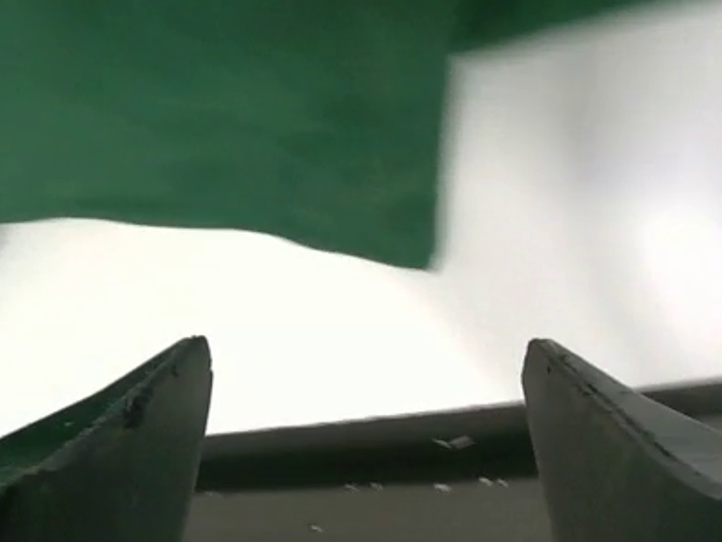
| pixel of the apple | Not in view |
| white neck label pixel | Not in this picture |
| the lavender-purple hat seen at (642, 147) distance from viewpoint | No lavender-purple hat in view |
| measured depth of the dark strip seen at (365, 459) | 30.3 centimeters |
